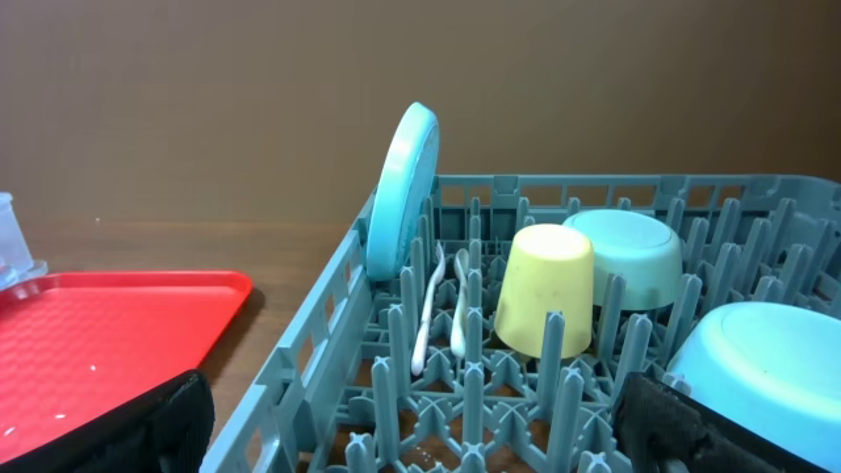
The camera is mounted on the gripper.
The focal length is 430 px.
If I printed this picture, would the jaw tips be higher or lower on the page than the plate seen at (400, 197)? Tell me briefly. In the picture, the jaw tips appear lower than the plate seen at (400, 197).
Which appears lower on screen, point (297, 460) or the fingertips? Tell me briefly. In the picture, point (297, 460) appears lower than the fingertips.
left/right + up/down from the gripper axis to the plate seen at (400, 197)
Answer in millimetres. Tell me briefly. It's 15 mm to the left and 45 mm down.
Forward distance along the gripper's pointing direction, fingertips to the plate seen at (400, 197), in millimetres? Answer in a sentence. The forward offset of the plate from the gripper's fingertips along the gripper's axis is 256 mm.
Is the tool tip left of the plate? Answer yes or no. No
